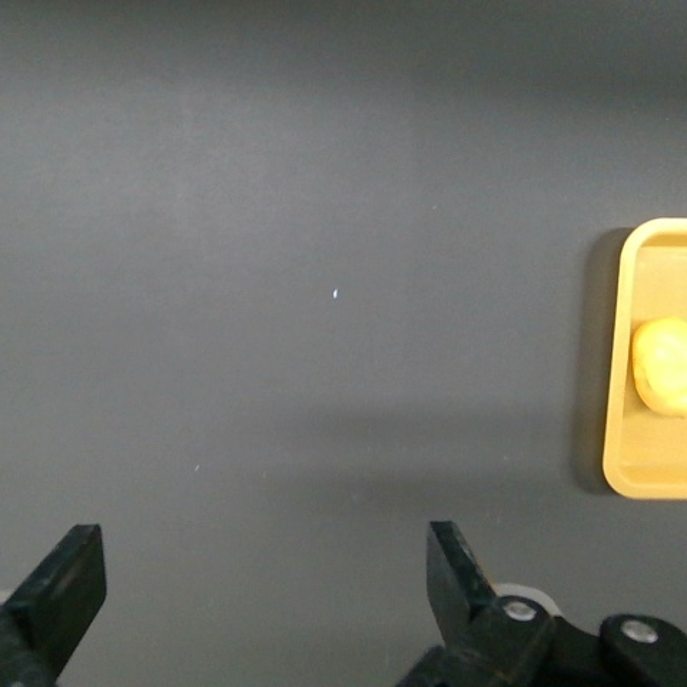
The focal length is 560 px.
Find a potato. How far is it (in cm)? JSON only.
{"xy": [670, 365], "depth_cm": 48.6}
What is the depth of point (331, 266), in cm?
52.4
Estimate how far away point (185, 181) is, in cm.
51.2
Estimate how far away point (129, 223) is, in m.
0.517
